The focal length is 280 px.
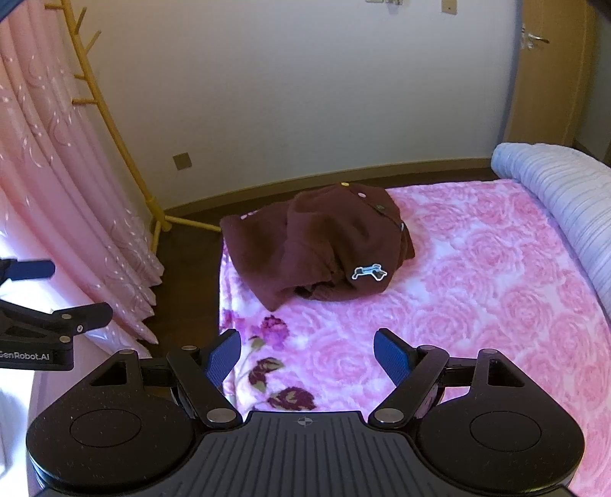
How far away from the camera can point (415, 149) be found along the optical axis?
144.5cm

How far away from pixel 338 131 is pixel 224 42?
72.6 cm

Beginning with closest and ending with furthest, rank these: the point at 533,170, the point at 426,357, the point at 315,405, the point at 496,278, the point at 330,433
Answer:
the point at 330,433 < the point at 426,357 < the point at 315,405 < the point at 496,278 < the point at 533,170

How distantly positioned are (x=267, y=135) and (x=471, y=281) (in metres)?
1.201

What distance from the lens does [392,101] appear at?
3.989ft

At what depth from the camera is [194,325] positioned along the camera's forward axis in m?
1.146

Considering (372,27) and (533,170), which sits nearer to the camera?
(533,170)

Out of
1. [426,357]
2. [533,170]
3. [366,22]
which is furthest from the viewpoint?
[366,22]

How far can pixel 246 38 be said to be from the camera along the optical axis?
36.26 inches

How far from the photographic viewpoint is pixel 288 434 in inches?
2.04

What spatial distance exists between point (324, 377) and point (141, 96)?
140.9cm

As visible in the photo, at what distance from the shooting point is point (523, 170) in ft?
1.787

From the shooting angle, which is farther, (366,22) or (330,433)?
(366,22)

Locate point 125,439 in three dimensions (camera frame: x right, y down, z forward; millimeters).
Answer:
(-37, 36, 41)

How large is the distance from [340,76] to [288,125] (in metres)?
0.359

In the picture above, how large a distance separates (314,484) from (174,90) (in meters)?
1.449

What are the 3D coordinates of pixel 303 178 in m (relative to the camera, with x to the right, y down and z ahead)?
(-0.021, -0.473, 1.541)

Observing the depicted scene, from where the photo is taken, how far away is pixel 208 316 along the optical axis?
45.98 inches

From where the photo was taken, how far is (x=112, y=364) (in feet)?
0.235

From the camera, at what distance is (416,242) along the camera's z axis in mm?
497

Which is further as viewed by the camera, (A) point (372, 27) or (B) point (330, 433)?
(A) point (372, 27)

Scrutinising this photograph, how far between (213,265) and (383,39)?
1.356 meters

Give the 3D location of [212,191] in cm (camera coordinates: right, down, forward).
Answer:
(-53.3, -40.7, 150.9)
